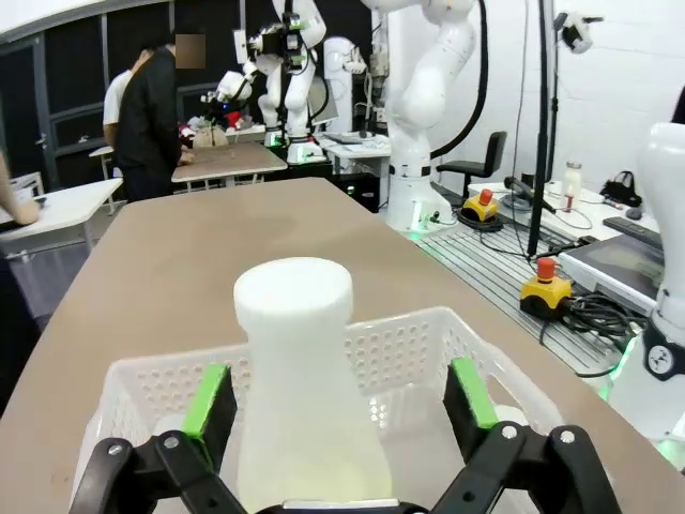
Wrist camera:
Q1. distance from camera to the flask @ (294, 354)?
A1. 0.148 meters

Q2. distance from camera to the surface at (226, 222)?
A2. 0.799 meters

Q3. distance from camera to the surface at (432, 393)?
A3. 0.334 meters

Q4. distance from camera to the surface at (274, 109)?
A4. 2.696 meters

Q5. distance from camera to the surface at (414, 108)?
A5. 0.887 meters

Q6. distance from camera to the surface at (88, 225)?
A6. 1.159 meters

